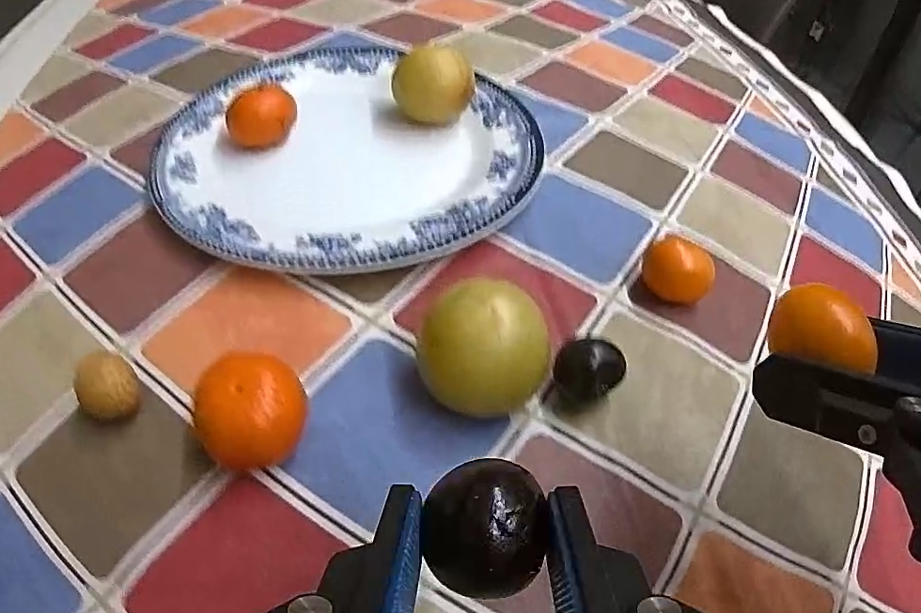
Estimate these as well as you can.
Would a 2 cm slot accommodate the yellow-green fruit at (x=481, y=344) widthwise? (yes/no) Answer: no
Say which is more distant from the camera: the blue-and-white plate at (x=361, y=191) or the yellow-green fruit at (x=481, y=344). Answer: the blue-and-white plate
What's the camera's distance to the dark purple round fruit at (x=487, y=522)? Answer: about 10.6 cm
